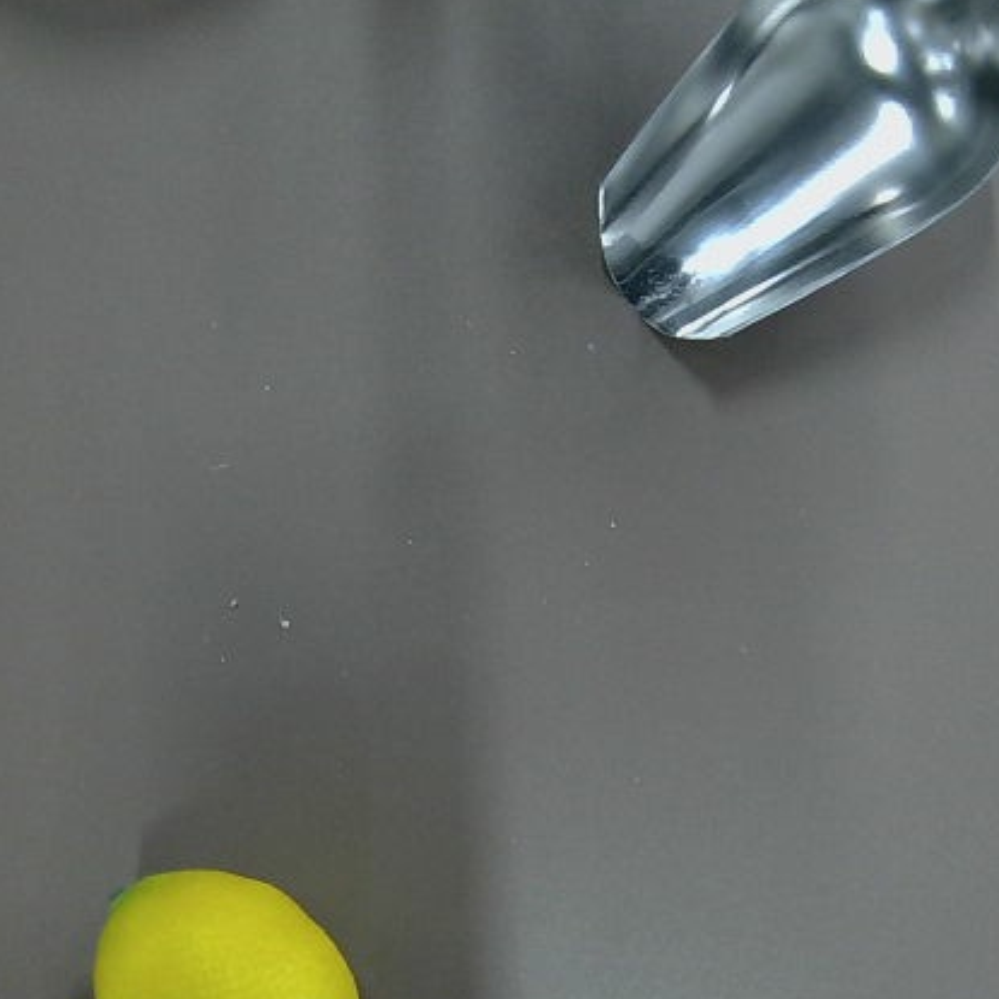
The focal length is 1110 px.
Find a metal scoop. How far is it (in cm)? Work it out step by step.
Position in the image: (817, 143)
Edge pixels: (729, 20), (947, 214)
Span in pixels = √((947 - 729)² + (214 - 20)²) = 292 px
True span ≈ 9.5 cm
Depth = focal length · true span / span in pixels = 1110 · 9.5 / 292 = 36.1 cm
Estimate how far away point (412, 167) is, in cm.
39.5
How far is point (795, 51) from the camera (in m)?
0.361
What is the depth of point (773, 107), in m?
0.362
